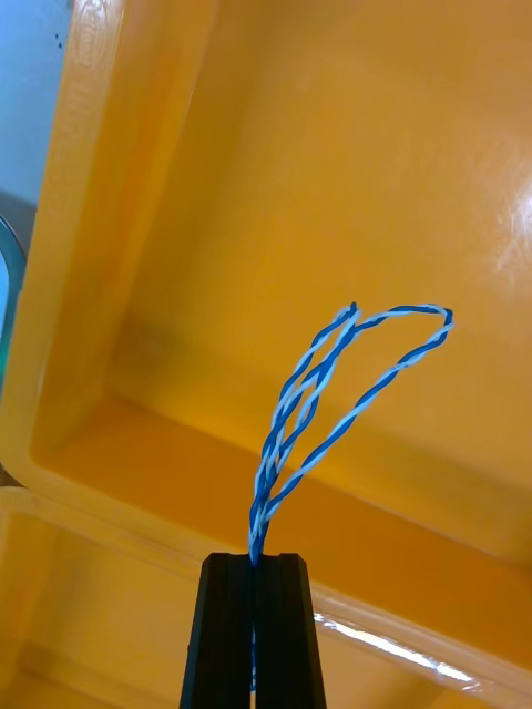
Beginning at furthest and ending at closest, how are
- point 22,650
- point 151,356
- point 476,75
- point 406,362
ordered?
point 22,650, point 151,356, point 406,362, point 476,75

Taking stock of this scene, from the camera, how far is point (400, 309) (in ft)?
0.69

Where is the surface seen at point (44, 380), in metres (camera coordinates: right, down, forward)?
(-0.087, 0.011, 0.180)

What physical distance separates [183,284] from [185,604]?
0.24 meters

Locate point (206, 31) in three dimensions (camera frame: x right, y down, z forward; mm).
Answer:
(-20, -132, 177)

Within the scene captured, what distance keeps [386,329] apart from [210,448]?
11.3 cm

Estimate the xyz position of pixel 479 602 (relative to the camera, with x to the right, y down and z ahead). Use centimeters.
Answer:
(11.6, 12.9, 22.5)

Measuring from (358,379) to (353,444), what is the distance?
40 millimetres

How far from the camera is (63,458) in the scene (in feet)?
0.66

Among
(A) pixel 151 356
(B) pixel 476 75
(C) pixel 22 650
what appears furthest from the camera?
(C) pixel 22 650

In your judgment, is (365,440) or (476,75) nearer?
(476,75)

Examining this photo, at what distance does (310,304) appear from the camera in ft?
0.71

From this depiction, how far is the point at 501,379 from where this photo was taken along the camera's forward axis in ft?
0.71

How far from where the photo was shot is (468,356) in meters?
0.21

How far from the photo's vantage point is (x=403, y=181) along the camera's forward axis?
0.19 metres

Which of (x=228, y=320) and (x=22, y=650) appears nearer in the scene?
(x=228, y=320)

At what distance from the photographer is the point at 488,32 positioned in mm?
165

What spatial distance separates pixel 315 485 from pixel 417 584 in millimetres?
70

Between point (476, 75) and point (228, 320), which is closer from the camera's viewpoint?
point (476, 75)

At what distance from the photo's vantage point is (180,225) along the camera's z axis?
209mm

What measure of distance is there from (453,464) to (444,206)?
0.450 feet

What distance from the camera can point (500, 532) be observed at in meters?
0.25

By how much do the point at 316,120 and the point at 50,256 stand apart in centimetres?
12.2
